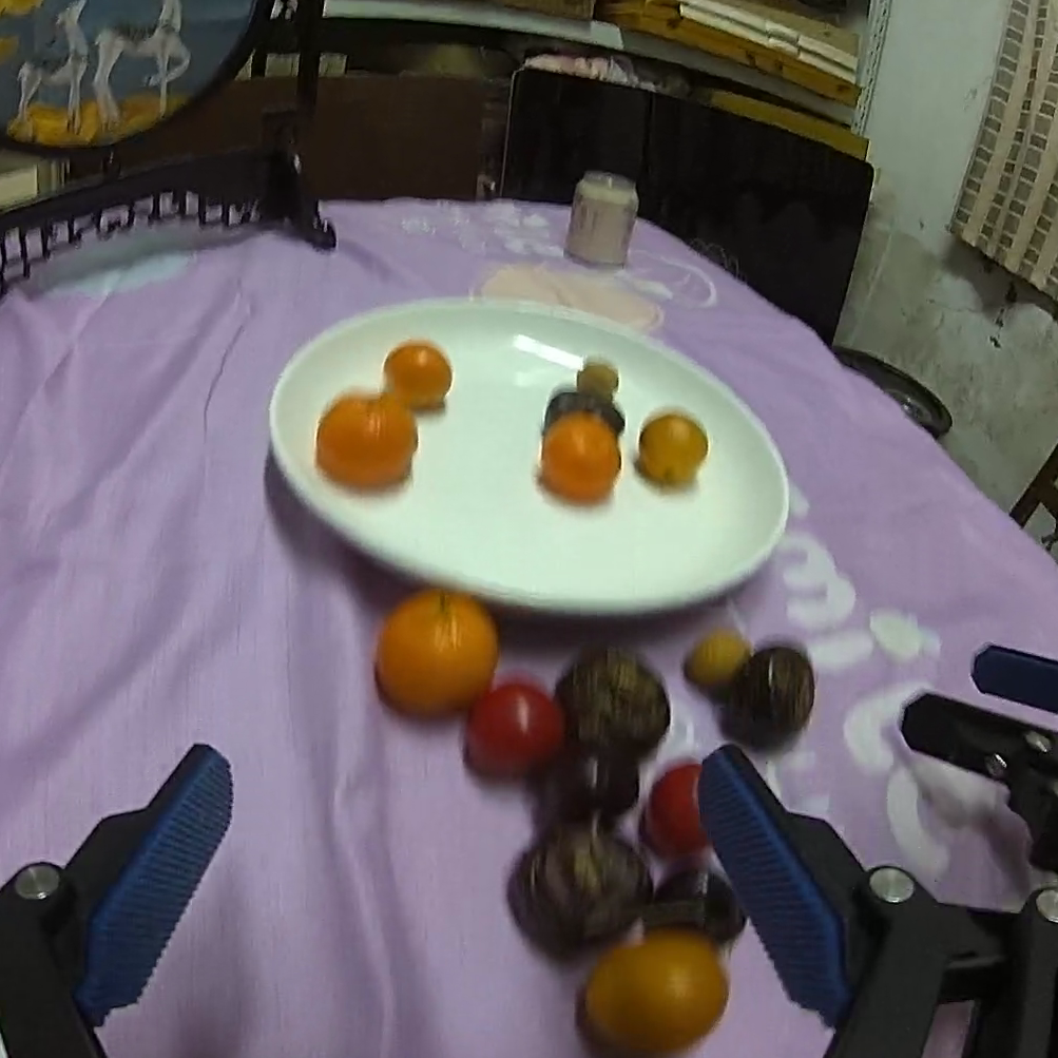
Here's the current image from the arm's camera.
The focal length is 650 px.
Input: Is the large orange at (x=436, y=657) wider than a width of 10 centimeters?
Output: No
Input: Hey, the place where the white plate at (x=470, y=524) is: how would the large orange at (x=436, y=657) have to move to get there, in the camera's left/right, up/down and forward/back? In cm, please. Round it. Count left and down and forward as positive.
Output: (-1, -5, 8)
